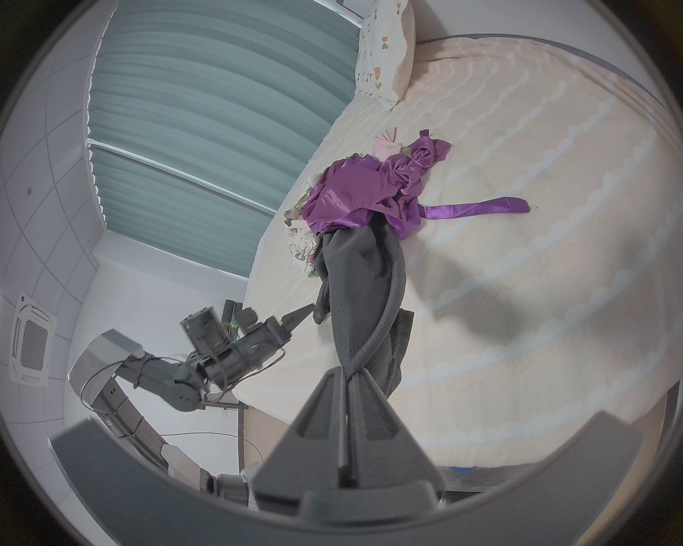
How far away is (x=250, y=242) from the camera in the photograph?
2308mm

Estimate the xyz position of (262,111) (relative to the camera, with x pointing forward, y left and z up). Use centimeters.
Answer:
(106.8, 60.5, 124.9)

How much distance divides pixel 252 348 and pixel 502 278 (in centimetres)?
33.5

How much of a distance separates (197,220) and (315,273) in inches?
90.34

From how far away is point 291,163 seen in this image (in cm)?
148.2

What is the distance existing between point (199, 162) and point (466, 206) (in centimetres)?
208.4

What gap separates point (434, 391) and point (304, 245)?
1.215 ft

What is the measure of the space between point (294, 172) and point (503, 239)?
69.93 inches

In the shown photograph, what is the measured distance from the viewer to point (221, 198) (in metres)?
1.685

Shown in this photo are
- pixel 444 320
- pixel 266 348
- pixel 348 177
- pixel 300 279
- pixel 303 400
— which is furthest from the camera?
pixel 300 279

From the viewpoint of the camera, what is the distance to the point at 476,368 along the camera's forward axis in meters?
0.147

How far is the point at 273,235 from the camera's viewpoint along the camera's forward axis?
126.8 centimetres

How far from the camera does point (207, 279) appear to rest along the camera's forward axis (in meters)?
2.537

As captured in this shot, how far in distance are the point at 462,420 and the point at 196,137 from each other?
2.144m

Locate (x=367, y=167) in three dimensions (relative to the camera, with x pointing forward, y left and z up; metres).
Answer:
(0.319, -0.051, 0.200)

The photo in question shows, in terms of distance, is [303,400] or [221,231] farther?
[221,231]

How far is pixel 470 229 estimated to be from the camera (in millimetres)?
193

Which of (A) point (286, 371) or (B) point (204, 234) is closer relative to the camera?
(A) point (286, 371)

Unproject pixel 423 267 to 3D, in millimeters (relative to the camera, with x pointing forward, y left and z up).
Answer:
(238, -112, 9)

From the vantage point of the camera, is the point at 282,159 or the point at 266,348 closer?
the point at 266,348

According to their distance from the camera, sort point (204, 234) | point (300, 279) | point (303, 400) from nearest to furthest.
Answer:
point (303, 400) < point (300, 279) < point (204, 234)

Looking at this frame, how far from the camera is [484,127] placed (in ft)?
0.628

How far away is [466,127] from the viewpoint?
8.69 inches
